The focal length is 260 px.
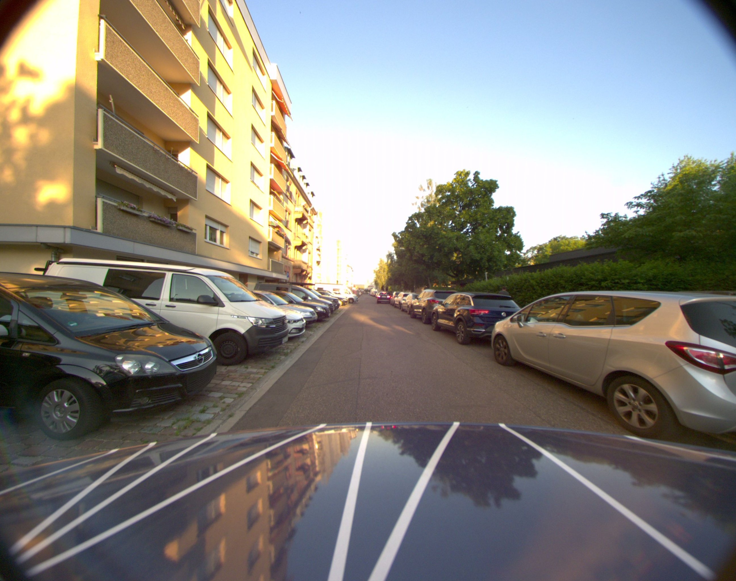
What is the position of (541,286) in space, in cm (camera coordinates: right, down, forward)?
(789, -29, 1187)

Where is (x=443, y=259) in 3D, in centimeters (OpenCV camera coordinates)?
(629, -293, 2209)

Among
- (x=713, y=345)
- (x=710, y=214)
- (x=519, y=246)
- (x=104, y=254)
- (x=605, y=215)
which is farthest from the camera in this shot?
(x=519, y=246)

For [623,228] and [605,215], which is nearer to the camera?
[623,228]

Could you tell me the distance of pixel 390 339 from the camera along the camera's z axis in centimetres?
877

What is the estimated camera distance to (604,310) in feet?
11.1

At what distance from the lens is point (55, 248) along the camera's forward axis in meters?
6.89

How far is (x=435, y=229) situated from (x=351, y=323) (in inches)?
533

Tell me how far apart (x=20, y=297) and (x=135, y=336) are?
1.16m

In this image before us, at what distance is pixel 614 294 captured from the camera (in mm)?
8467

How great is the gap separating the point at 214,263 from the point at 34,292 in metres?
10.8

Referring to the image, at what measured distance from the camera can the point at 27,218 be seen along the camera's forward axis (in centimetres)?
743

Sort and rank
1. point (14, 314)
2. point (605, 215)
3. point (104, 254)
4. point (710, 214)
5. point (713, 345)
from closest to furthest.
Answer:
point (713, 345)
point (14, 314)
point (104, 254)
point (710, 214)
point (605, 215)

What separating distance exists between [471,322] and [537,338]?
2.66 metres

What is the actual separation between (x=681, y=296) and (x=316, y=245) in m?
40.5

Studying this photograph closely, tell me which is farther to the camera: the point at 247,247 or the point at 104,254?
the point at 247,247

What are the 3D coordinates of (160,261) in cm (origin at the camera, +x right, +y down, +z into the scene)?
(-802, -124, 993)

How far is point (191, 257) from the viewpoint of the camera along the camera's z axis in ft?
38.2

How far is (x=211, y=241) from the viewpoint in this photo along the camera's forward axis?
1500 centimetres

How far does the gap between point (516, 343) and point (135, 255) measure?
38.4 feet

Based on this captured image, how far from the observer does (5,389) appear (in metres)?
2.45

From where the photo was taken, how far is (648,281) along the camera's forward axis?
8.18 metres

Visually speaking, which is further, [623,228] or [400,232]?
[400,232]
